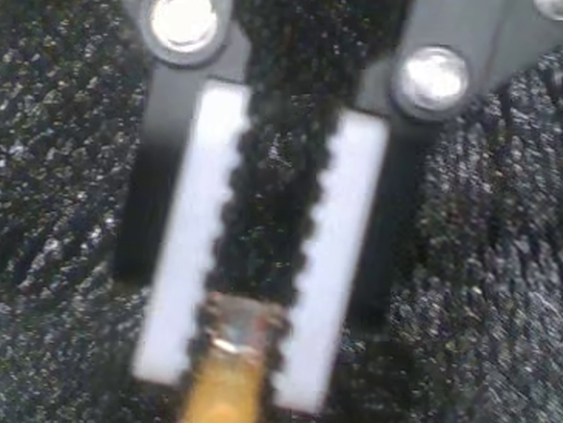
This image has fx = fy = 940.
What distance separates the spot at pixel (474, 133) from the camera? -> 16.7 in
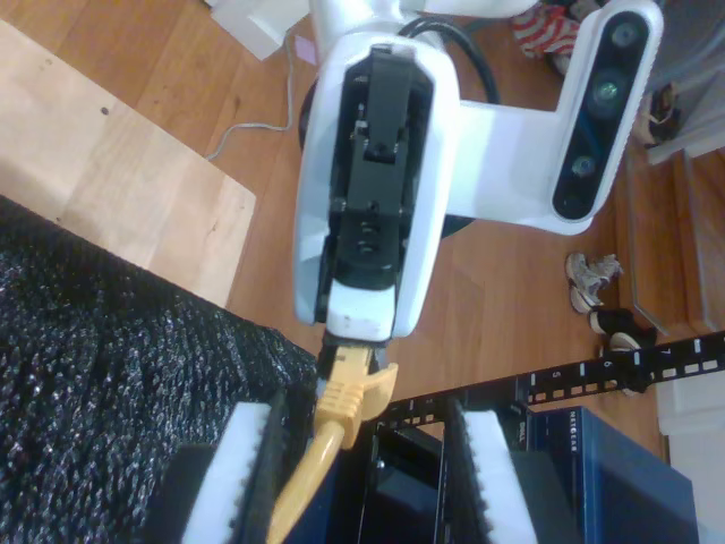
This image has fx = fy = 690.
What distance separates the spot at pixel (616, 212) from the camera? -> 134.0 in
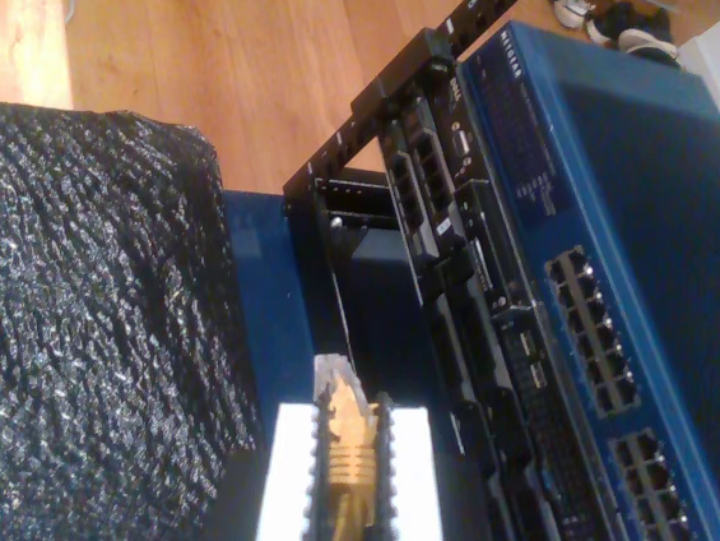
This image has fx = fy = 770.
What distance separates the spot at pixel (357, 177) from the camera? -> 26.1 in
